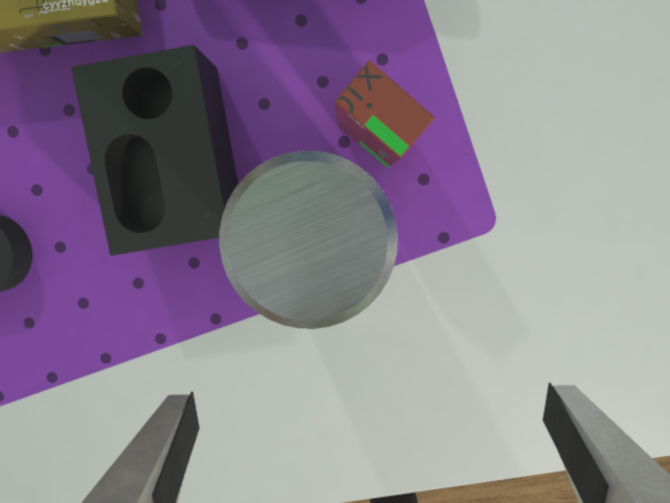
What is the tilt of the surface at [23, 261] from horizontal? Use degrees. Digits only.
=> 90
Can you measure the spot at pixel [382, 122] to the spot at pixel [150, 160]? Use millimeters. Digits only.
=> 132
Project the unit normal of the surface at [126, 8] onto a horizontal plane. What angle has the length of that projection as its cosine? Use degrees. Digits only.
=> 0
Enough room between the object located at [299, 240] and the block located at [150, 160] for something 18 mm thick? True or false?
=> false
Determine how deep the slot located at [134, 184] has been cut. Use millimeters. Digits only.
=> 21
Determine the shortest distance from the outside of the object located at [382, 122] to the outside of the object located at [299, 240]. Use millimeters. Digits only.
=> 16
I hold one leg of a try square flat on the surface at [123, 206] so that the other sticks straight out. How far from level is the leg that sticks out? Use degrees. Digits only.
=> 0
